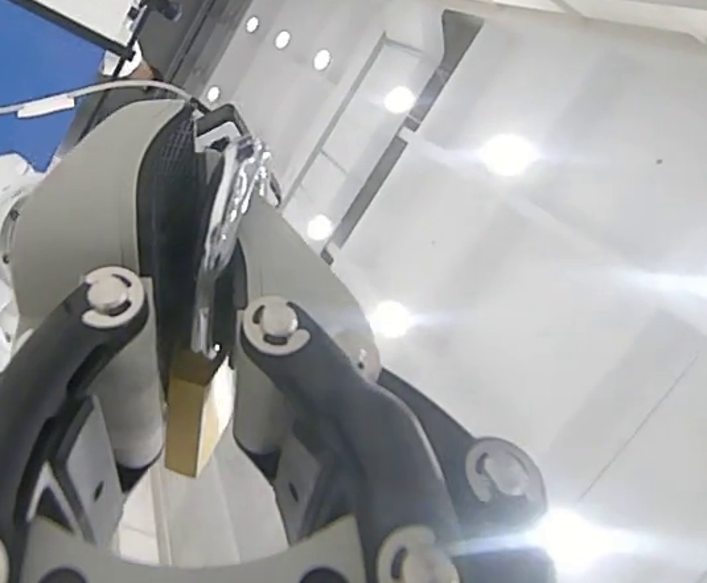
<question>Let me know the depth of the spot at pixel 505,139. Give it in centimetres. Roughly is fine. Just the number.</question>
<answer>958</answer>
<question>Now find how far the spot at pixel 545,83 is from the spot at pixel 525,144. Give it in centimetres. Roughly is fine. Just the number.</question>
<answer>91</answer>
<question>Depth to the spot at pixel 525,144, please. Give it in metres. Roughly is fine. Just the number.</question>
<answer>9.36</answer>
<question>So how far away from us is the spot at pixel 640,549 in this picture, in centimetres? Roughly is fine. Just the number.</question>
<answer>742</answer>
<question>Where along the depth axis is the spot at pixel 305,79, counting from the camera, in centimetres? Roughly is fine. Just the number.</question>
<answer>1221</answer>
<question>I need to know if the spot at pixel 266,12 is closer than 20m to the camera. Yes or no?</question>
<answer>yes</answer>
